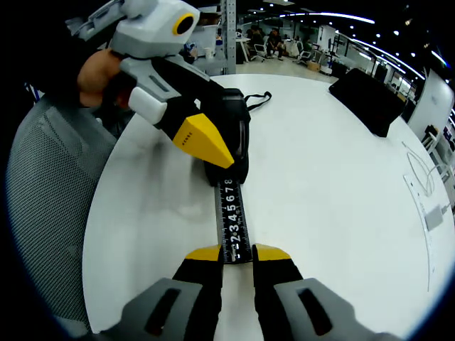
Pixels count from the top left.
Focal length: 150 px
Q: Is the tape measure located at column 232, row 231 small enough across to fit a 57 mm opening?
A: Yep.
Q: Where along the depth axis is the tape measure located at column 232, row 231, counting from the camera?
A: 11.8 cm.
